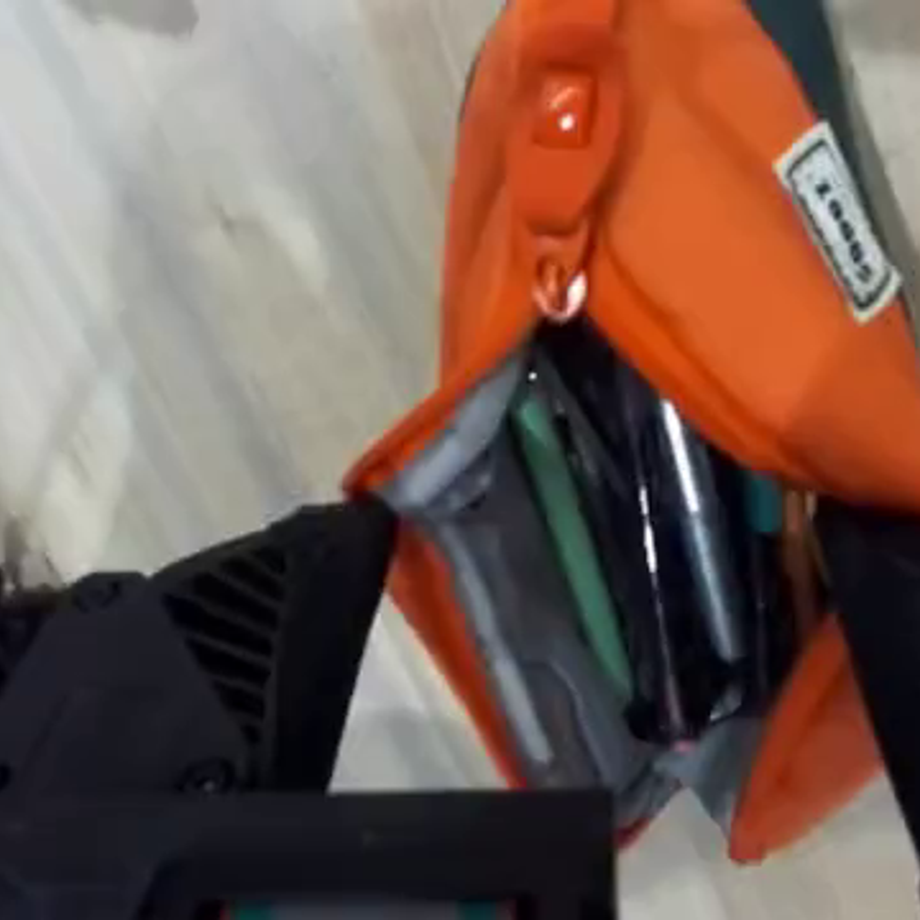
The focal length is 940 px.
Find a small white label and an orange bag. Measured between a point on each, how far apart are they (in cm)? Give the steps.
Small white label: at (811, 169), depth: about 18.8 cm
Orange bag: at (652, 187), depth: about 18.0 cm
Gap in the image plane: about 3.3 cm
Depth gap = 18.8 - 18.0 = 0.8 cm
Total distance = sqrt(gap in the image plane^2 + depth gap^2) = sqrt(3.3^2 + 0.8^2) = 3.4 cm
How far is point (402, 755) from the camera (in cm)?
37.4
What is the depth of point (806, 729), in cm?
20.2
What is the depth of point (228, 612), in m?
0.15
